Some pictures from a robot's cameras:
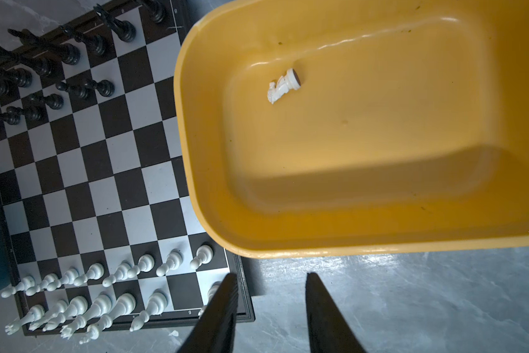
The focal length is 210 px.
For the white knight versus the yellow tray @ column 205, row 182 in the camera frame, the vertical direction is up.
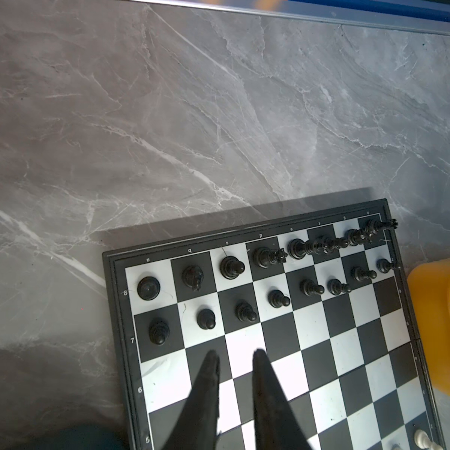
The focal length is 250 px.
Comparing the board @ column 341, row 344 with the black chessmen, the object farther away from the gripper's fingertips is the board.
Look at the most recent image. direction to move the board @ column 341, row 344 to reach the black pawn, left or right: left
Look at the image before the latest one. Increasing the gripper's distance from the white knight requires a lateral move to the left.
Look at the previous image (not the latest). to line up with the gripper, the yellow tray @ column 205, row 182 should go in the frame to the right.
